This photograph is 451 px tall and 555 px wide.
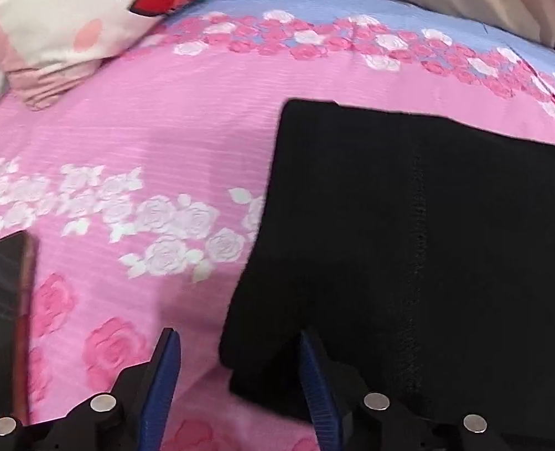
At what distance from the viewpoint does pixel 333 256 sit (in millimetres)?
156

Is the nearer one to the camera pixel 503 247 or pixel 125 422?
pixel 125 422

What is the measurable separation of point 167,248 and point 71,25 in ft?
1.001

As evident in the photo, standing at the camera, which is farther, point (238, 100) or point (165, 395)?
point (238, 100)

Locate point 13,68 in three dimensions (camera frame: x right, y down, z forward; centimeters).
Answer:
(-30.4, -19.8, 28.5)

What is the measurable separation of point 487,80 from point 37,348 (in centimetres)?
45.6

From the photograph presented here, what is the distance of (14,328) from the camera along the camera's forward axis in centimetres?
15.1

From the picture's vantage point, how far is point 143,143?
0.821 feet

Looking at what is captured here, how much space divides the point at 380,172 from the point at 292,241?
6.1cm

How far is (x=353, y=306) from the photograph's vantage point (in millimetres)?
144

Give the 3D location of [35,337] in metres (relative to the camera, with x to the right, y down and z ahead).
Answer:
(-0.142, 0.065, 0.158)

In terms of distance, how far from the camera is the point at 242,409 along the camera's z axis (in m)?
0.137

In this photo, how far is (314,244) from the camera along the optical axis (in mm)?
161

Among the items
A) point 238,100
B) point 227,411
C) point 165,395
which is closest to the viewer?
point 165,395

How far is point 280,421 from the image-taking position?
5.29 inches

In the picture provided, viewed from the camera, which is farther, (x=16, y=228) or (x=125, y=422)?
(x=16, y=228)

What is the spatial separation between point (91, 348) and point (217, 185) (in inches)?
4.95

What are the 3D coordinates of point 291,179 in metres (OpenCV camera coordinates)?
(0.008, -0.024, 0.182)

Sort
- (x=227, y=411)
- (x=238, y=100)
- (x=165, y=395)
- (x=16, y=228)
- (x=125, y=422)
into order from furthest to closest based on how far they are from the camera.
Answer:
(x=238, y=100) > (x=16, y=228) > (x=227, y=411) > (x=165, y=395) > (x=125, y=422)

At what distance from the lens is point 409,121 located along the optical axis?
0.191 metres

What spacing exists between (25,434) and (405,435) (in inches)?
3.53

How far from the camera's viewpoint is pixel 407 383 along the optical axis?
12.5 cm

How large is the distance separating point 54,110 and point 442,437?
0.420 metres
